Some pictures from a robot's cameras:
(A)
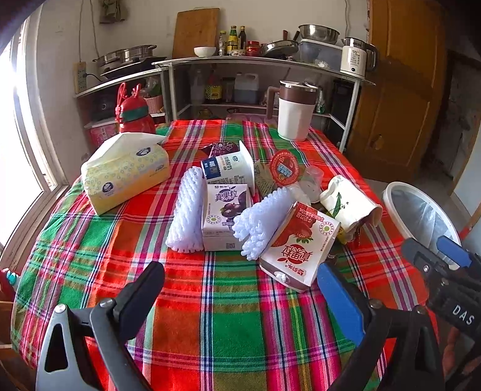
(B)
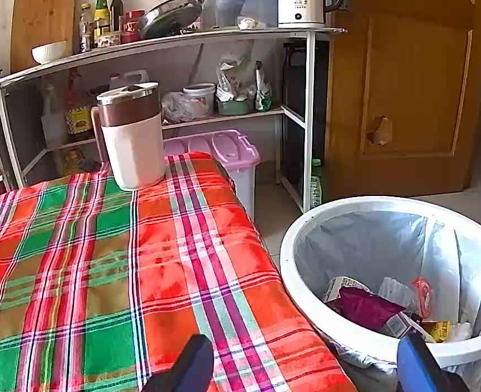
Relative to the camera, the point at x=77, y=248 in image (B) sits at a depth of 34.6 centimetres.
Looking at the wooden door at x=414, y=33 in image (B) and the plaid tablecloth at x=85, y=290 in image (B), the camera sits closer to the plaid tablecloth.
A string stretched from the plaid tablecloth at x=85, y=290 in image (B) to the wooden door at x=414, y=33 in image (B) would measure 134.7 centimetres.
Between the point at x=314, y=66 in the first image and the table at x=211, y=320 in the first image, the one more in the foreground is the table at x=211, y=320 in the first image.
